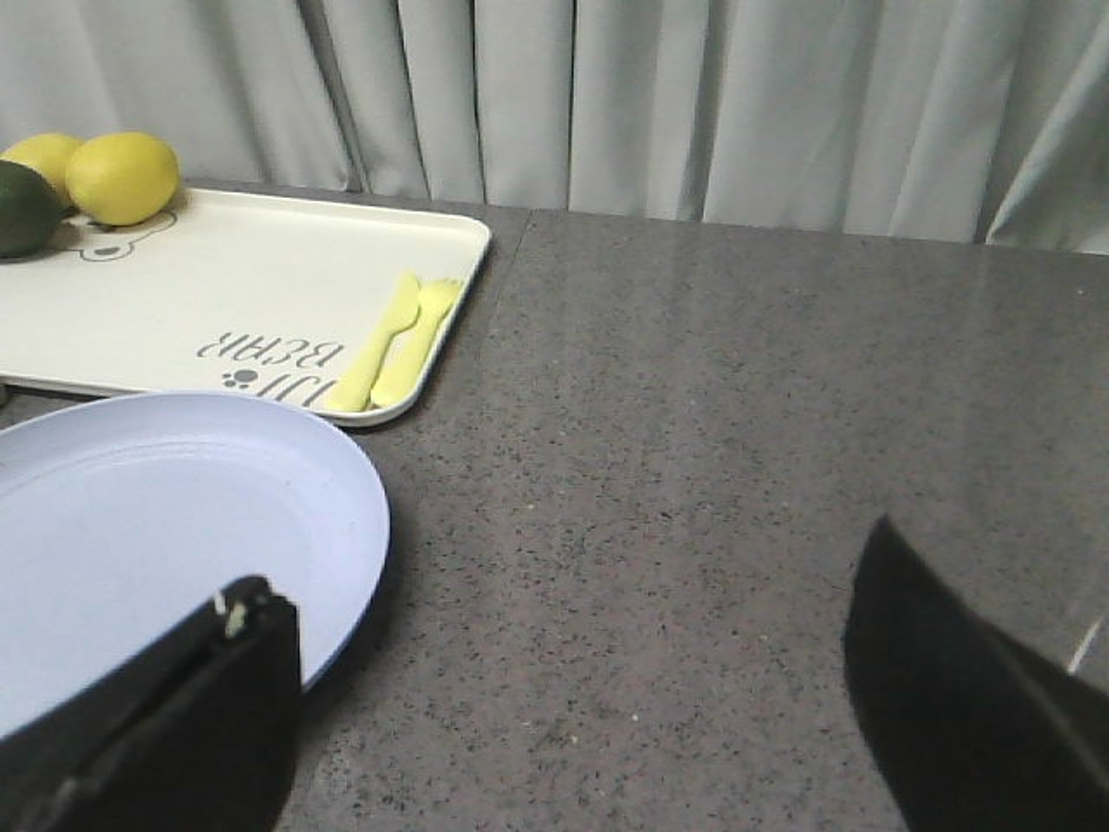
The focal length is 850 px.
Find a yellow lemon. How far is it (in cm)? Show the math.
Location: (122, 174)
Edges: (123, 132), (123, 224)
Size in the image = 224 - 132 = 92 px
Actual size: about 6.7 cm
Depth = focal length * actual size / size in the image = 850 * 6.7 / 92 = 61.9 cm
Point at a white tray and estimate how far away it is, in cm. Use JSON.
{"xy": [245, 293], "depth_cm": 58.2}
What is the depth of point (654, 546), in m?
0.405
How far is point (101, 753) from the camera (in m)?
0.074
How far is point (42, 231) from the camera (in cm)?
60.1
